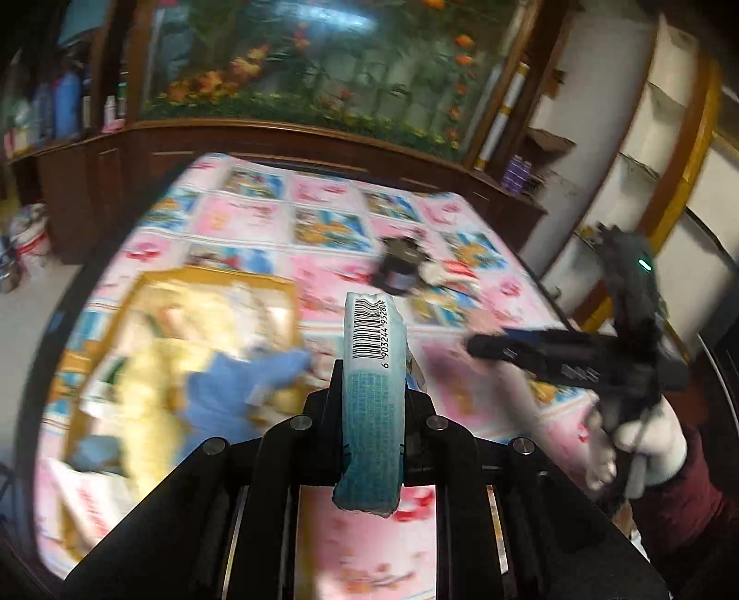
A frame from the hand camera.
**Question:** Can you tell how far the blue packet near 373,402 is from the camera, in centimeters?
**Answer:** 8.3 centimeters.

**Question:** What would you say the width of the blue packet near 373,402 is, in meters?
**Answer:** About 0.019 meters, judging by the image.

